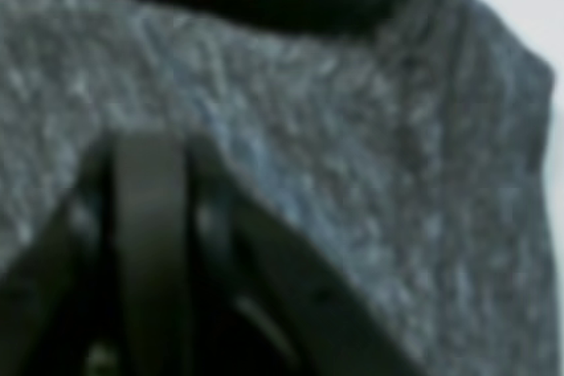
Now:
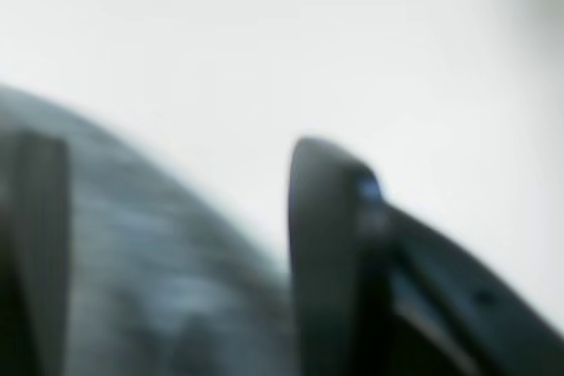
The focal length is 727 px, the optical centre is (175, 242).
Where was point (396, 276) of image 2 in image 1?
on the gripper
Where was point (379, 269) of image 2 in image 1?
on the gripper
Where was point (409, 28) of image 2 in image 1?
out of view
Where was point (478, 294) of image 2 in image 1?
on the gripper
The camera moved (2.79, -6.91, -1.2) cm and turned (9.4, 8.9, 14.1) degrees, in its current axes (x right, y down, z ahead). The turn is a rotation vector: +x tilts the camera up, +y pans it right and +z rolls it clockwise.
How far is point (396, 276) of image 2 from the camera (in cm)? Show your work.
In image 1: it moves with the camera, so can't triangulate
Depth by eye ≈ 8.5 cm
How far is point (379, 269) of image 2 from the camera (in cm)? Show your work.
In image 1: it moves with the camera, so can't triangulate
Depth by eye ≈ 8.5 cm
